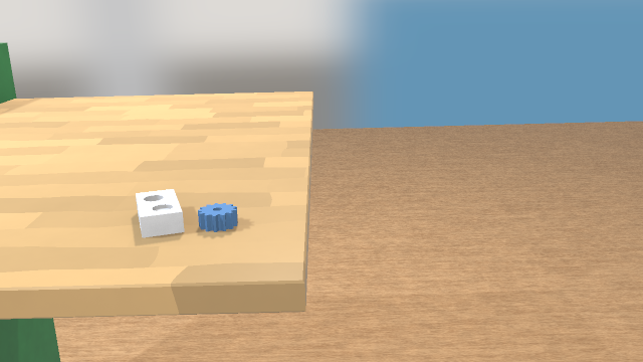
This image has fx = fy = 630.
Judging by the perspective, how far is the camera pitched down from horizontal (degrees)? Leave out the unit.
17
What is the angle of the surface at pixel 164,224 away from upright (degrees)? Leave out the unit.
0
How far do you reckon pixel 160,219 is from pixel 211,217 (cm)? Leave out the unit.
5
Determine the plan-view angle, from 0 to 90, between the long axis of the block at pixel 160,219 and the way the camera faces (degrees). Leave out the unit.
18
